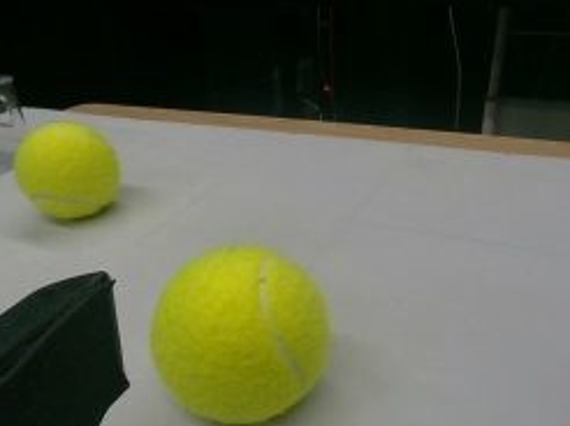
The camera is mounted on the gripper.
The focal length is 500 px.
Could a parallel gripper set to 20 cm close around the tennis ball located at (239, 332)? Yes.
